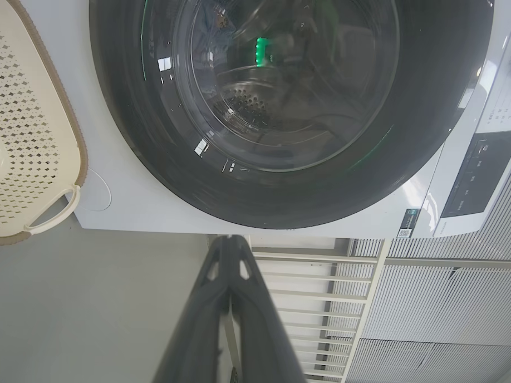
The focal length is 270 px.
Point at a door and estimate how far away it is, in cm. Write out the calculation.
Location: (415, 123)
Endpoints: (111, 114), (459, 114)
Span in pixels = 459 − 111 = 348 px
Real span ≈ 44.3 cm
Depth = focal length × real span ÷ span in pixels = 270 × 44.3 ÷ 348 = 34.4 cm
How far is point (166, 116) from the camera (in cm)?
37.9
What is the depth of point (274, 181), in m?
0.422
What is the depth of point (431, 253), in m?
1.386
